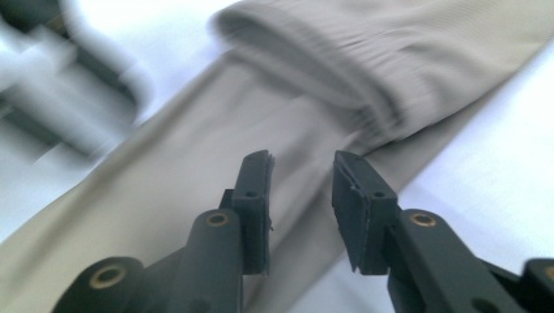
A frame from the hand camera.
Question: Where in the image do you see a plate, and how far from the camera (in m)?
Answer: No plate in this image

